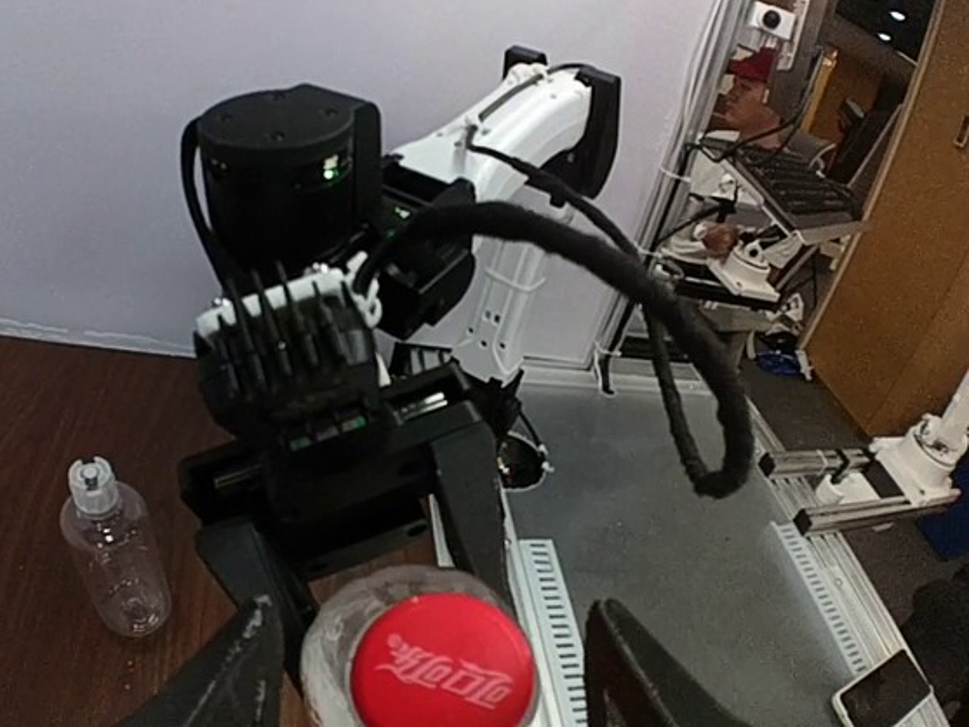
Q1. Counting pixel columns from the left edge, does the wider bottle seen at (x=105, y=519) sit in a higher-numbered column than the red cap seen at (x=441, y=658)?
A1. no

Q2. Moving the wider bottle seen at (x=105, y=519) the least distance sideways to touch a side border, which border, right or left, would it touch?
A2. left

Q3. If the red cap seen at (x=441, y=658) started tipping sideways toward the white cap seen at (x=93, y=484), which side of the red cap seen at (x=441, y=658), right or left as the camera sees it, would need a brace?
A3. left

Q4. If the goal is to get the white cap seen at (x=93, y=484) nearer the photo's vertical midline, should I tap its left or right side?
A4. left

Q5. If a background remover erased everything farther away than the nearer of the red cap seen at (x=441, y=658) and the wider bottle seen at (x=105, y=519), would the red cap seen at (x=441, y=658) be erased?
A5. no

